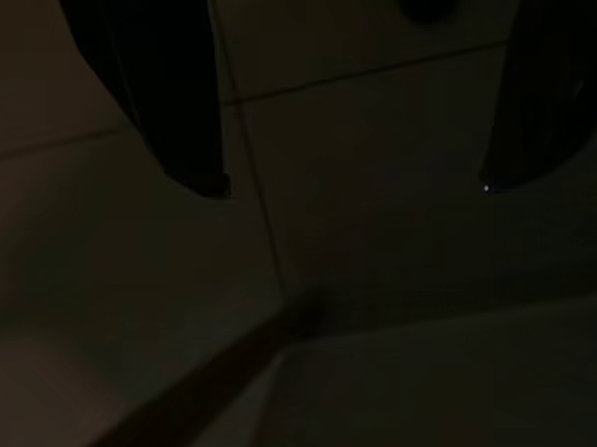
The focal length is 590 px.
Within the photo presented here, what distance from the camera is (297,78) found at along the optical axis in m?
0.648

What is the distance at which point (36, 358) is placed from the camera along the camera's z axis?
0.806 meters

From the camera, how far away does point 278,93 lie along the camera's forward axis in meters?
0.655

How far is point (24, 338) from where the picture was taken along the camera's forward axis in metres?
0.805

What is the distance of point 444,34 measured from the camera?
0.614 meters

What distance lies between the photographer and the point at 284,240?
696 millimetres

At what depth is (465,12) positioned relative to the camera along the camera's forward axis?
1.983 feet

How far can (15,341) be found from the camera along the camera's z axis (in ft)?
2.647

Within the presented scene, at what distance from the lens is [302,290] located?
71.1 cm
